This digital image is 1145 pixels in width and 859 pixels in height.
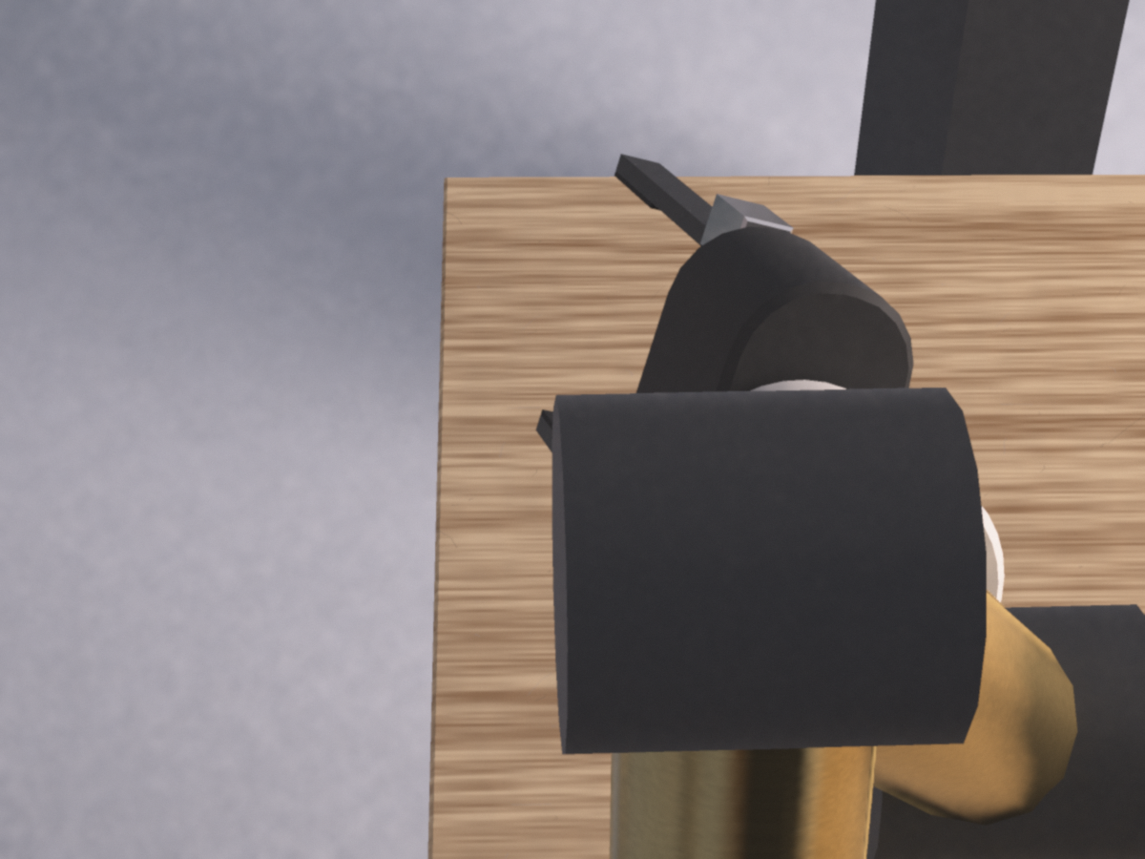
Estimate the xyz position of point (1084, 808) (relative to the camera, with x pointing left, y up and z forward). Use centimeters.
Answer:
(-10.9, -8.1, 48.0)

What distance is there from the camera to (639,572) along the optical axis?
33.4 cm

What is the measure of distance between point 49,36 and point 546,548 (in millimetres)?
1757

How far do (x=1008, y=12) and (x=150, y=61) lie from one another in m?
1.190

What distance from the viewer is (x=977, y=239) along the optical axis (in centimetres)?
117.5

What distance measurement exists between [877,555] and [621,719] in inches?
1.82

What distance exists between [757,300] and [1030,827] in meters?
0.184

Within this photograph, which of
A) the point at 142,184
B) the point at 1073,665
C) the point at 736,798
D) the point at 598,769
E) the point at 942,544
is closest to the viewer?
the point at 942,544

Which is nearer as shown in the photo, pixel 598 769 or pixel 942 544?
pixel 942 544

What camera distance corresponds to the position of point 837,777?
363 millimetres

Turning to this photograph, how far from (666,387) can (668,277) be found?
0.505 metres

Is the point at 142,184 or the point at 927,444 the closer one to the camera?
the point at 927,444

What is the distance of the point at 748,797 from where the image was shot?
0.360m

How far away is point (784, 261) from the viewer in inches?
24.73

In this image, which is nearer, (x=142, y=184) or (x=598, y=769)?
(x=598, y=769)

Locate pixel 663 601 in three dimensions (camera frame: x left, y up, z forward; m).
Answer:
(-0.014, -0.026, 0.335)

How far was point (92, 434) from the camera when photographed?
2093 mm

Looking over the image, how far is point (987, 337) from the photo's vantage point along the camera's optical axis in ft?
3.664

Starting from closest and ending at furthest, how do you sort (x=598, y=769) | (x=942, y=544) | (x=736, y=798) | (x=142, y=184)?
(x=942, y=544) → (x=736, y=798) → (x=598, y=769) → (x=142, y=184)

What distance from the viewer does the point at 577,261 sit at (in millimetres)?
1156

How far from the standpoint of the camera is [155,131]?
244.9 centimetres

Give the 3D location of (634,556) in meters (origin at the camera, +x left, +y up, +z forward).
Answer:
(-0.009, -0.019, 0.334)

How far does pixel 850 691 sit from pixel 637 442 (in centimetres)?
5.0
